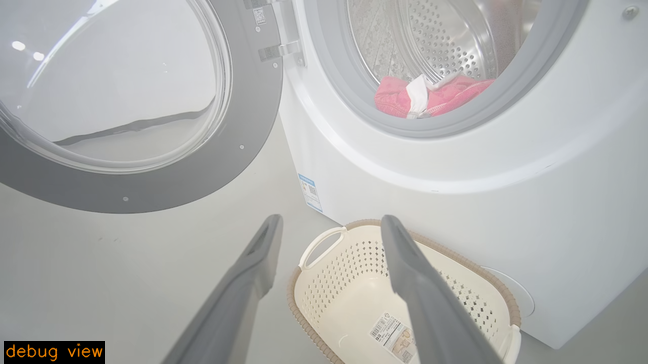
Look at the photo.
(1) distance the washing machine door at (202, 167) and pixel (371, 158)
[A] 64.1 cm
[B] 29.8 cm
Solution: [B]
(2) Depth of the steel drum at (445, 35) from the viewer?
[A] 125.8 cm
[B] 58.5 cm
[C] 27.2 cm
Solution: [B]
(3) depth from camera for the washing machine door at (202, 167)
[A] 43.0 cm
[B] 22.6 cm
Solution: [A]
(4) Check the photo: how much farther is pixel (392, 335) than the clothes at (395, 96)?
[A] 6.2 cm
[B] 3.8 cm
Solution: [A]
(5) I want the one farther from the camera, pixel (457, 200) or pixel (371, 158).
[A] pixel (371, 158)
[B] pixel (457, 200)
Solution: [A]
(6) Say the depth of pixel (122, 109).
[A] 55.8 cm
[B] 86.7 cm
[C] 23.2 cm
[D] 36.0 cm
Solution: [D]
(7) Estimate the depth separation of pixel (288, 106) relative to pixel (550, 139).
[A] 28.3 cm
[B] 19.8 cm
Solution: [A]
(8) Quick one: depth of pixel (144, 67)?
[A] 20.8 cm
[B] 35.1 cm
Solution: [B]
